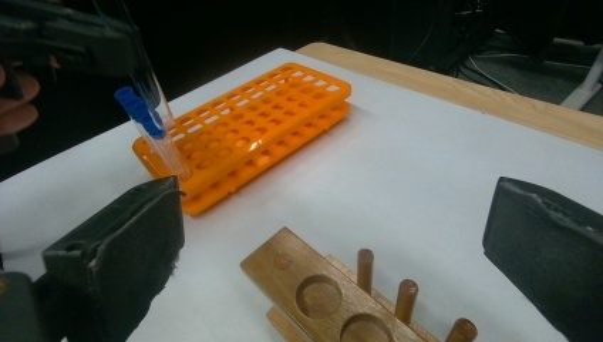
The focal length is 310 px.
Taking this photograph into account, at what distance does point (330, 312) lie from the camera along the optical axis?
0.495ft

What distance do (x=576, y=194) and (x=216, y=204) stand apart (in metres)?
0.339

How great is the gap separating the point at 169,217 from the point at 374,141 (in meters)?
0.315

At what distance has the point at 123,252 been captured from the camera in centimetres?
6.2

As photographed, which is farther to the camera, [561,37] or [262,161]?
[561,37]

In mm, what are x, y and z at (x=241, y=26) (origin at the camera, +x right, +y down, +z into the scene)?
(-237, -570, 1220)

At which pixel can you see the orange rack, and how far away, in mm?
[262, 120], 345 mm

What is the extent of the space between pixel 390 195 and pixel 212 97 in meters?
0.339

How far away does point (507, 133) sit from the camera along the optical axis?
13.52 inches

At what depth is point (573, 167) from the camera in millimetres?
295

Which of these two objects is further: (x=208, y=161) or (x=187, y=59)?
(x=187, y=59)

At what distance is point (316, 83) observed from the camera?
0.414 meters

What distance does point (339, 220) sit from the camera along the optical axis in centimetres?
29.1

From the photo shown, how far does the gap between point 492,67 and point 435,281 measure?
1824 millimetres

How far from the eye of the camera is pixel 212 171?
0.294 meters

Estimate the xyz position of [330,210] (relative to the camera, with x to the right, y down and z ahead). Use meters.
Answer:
(0.029, 0.038, 0.300)

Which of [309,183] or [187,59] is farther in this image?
[187,59]

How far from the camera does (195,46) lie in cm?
108.6

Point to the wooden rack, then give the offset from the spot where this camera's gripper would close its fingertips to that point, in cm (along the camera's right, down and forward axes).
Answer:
(320,292), offset (0.1, 5.7, 4.7)
